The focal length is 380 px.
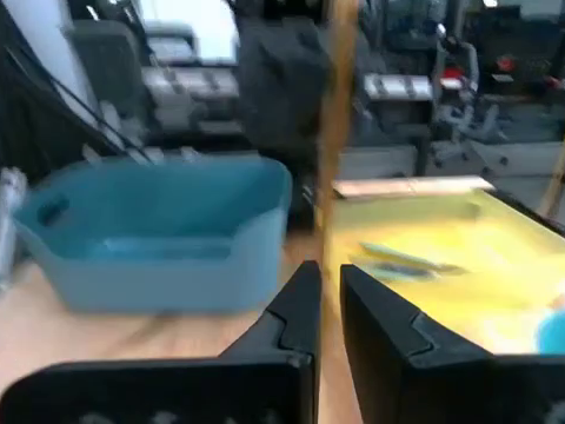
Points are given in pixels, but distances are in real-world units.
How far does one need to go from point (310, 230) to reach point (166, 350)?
11.20 inches

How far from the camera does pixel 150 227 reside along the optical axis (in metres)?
0.553

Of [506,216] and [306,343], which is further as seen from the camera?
[506,216]

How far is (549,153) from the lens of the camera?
132.99 inches

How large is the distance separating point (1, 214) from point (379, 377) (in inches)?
22.63

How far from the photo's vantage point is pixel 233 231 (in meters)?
0.546

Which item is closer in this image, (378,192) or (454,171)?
(378,192)

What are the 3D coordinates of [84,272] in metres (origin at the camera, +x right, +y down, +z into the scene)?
(-0.195, 0.060, 0.386)

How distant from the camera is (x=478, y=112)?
3128mm

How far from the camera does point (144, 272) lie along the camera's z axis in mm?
380

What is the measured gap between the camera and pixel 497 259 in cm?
49.3

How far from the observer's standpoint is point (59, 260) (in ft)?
1.237

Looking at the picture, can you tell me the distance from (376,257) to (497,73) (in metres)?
1.893

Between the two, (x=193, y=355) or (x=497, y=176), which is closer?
(x=193, y=355)

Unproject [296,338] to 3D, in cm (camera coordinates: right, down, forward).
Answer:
(0.2, 2.1, 6.4)

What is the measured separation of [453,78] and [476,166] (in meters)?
1.323

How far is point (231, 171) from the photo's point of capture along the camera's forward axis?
51.0 cm

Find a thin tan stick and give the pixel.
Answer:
(333,107)
